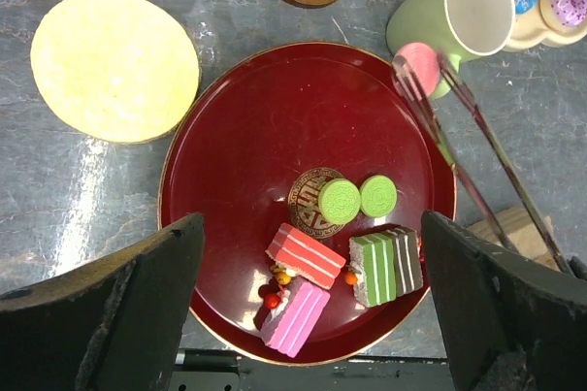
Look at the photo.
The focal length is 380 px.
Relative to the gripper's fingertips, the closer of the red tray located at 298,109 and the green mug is the red tray.
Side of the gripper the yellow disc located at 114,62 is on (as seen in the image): left
